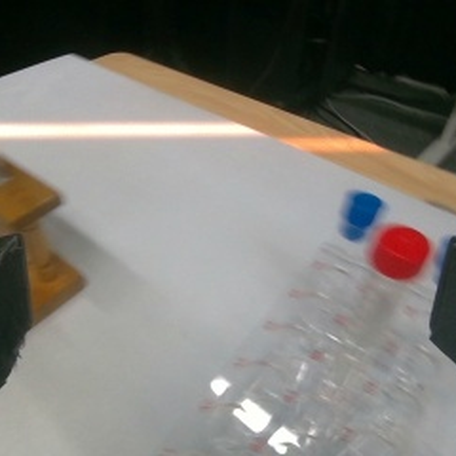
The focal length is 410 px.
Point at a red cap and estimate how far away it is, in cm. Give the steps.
Position in the image: (401, 249)
Opposite edges: (400, 227), (400, 278)
Apparent size = 278 - 227 = 51 px
Actual size ≈ 2.0 cm
Depth = focal length * actual size / apparent size = 410 * 2.0 / 51 = 16.1 cm
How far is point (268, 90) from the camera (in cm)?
158.0
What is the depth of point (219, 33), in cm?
149.1
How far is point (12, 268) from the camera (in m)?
0.079
